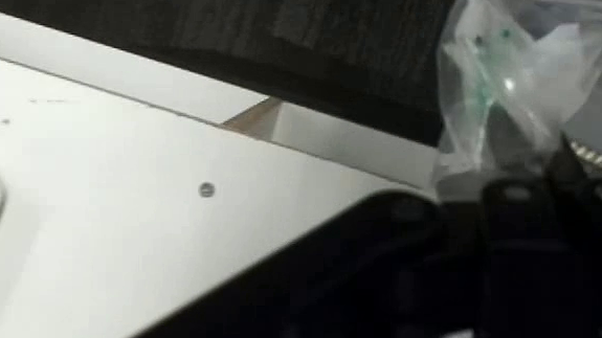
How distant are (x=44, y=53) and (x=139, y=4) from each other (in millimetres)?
505

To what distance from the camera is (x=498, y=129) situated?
153 mm

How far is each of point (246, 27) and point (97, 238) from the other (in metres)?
0.81

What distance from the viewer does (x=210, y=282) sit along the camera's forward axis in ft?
1.35

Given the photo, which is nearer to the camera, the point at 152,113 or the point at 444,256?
the point at 444,256

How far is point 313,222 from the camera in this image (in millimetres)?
405

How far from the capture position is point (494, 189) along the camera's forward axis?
4.95 inches

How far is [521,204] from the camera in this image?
0.12 m

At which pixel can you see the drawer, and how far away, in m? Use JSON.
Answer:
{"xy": [123, 74], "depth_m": 0.703}

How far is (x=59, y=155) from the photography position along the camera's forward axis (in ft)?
1.34

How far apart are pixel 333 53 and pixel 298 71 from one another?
0.06m

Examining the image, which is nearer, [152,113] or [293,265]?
[293,265]

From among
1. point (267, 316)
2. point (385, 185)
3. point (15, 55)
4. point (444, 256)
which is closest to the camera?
point (267, 316)

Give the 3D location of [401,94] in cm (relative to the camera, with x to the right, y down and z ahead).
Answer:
(15.7, -11.6, 117.9)

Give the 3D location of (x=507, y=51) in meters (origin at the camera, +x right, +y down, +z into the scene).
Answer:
(0.044, -0.025, 0.158)

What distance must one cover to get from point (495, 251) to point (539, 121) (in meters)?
0.06

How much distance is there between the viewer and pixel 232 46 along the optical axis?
1188 mm

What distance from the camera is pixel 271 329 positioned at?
0.10 meters
